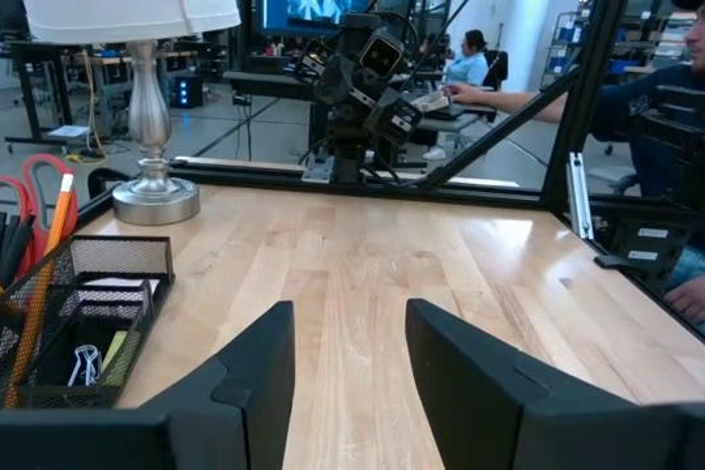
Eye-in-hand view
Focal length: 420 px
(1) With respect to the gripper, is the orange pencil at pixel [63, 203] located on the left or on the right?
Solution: left
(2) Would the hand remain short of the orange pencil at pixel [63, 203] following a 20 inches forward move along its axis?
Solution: no
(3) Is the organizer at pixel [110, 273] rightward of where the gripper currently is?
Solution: no
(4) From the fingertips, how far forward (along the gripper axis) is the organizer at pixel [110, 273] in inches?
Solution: 12.3
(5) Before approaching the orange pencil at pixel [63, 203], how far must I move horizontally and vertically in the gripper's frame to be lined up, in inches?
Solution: left: 7.7 and down: 1.0
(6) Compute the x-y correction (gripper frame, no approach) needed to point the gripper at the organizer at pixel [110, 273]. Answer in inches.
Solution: left: 8.8 and down: 5.2
